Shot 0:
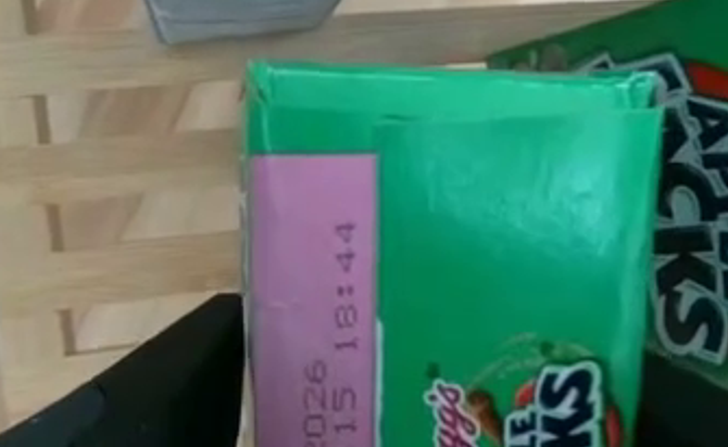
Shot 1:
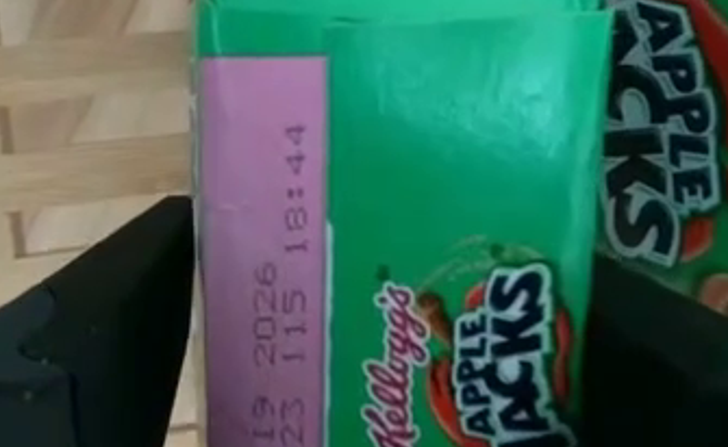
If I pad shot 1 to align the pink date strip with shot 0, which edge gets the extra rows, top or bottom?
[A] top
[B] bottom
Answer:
A
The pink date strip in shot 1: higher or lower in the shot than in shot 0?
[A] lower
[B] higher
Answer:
B
